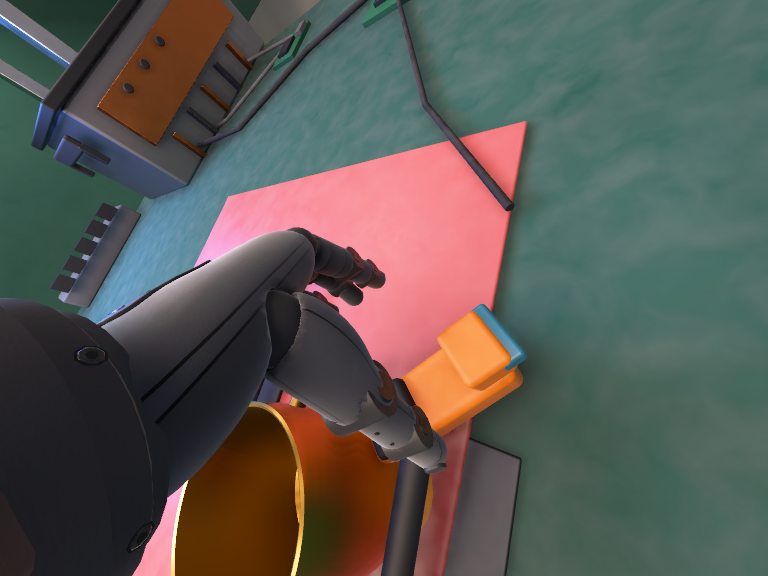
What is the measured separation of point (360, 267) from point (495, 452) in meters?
0.181

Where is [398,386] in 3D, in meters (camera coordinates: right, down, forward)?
(0.012, 0.079, 0.224)

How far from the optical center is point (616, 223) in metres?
0.237

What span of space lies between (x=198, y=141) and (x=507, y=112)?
1.121 meters

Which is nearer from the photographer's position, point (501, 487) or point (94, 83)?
point (501, 487)

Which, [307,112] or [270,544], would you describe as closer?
[270,544]

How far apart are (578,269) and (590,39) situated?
287mm

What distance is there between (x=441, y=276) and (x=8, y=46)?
2850 millimetres

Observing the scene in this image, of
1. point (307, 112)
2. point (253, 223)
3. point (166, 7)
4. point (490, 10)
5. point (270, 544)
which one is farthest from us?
point (166, 7)

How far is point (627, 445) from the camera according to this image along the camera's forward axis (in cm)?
18.6

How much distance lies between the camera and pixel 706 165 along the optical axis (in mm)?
219

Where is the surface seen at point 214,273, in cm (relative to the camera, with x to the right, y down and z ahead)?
(-4.6, -0.4, 7.7)

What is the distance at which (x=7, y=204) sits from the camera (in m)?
1.610

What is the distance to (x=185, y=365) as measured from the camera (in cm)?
5.5

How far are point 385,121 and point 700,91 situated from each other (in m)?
0.381

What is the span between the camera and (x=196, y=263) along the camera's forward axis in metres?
0.692

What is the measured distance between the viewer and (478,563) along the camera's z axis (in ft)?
0.661

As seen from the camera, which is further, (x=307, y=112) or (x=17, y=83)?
(x=17, y=83)

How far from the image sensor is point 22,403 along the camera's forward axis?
3.4 cm

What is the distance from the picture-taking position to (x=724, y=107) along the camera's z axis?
226 mm

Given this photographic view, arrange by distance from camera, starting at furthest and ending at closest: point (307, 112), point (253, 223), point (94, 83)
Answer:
point (94, 83), point (307, 112), point (253, 223)

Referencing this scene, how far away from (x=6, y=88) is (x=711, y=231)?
2.940m

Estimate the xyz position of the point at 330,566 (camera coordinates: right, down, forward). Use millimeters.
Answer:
(-32, 166, 167)
